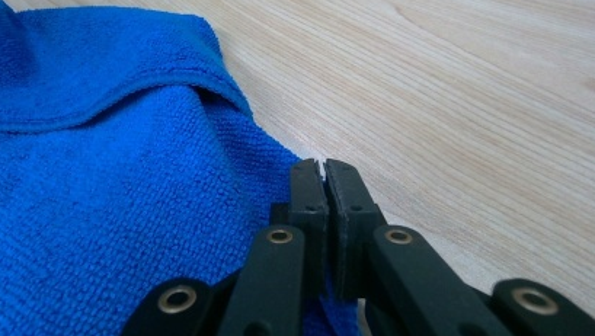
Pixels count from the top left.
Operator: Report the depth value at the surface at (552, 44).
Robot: approximately 5.6in
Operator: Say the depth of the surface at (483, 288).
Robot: approximately 3.9in
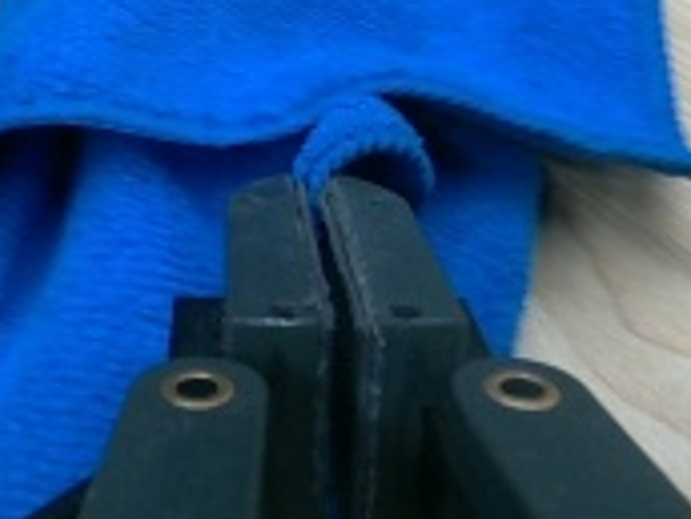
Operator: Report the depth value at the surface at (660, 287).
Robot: approximately 6.2in
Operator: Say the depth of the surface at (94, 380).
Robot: approximately 3.7in
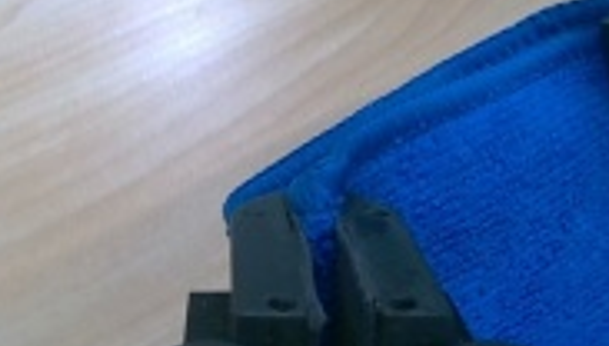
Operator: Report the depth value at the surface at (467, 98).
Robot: approximately 4.9in
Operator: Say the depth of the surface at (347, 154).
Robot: approximately 4.2in
